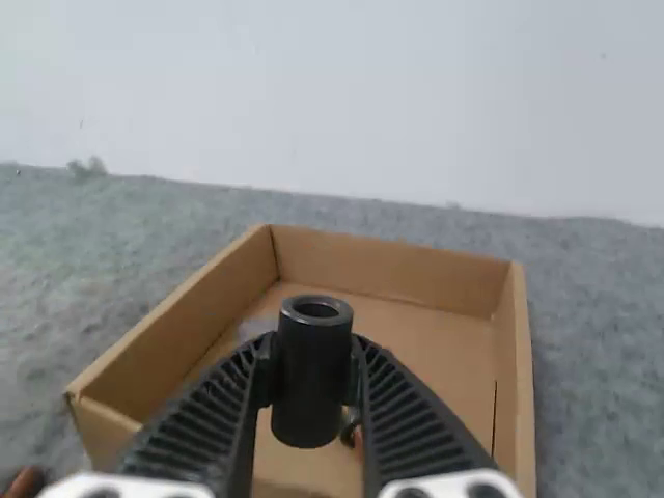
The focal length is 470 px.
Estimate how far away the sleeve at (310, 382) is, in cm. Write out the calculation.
Actual span ≈ 3.7 cm
Edges: (305, 447), (317, 295)
Apparent span = √((317 - 305)² + (447 - 295)²) = 152 px
Distance = focal length · actual span / apparent span = 470 · 3.7 / 152 = 11.4 cm
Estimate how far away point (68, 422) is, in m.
0.20
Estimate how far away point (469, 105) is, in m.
0.35
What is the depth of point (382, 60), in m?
0.35
